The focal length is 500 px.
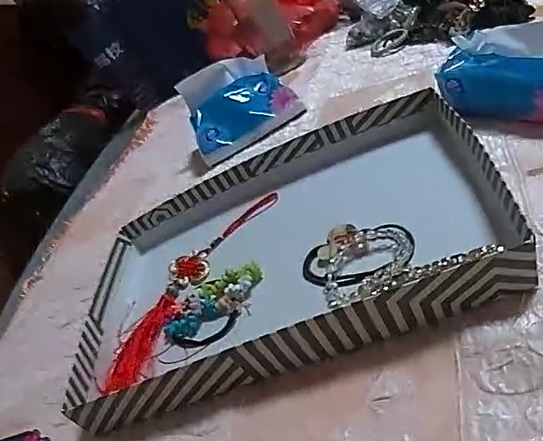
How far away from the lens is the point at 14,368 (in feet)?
1.63

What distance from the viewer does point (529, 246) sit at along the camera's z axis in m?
0.23

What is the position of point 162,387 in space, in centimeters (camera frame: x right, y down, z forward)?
(-7.1, 10.3, 29.9)

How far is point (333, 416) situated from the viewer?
0.25m

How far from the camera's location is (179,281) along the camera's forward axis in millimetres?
421

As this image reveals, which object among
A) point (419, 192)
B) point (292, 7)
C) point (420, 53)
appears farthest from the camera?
point (292, 7)

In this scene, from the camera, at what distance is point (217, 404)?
0.990 ft

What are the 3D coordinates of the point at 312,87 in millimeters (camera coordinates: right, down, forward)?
(50, -182, 658)

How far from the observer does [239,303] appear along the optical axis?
364 millimetres

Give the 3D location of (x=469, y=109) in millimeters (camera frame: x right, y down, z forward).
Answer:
(168, -107, 413)

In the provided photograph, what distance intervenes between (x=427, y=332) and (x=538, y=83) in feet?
0.76

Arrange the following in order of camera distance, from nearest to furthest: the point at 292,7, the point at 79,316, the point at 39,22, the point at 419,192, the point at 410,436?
the point at 410,436
the point at 419,192
the point at 79,316
the point at 292,7
the point at 39,22

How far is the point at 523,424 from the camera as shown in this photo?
0.20 m

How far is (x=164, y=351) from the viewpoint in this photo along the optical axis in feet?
1.21

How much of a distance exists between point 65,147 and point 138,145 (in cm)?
31.0

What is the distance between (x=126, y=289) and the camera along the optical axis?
464mm

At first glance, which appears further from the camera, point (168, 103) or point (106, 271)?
point (168, 103)

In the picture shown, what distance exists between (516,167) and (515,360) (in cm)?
17.4

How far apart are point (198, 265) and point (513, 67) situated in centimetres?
31.3

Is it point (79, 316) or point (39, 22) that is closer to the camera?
point (79, 316)

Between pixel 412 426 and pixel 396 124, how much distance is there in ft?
0.95

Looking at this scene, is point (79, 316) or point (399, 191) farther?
point (79, 316)

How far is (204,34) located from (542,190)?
2.579 ft
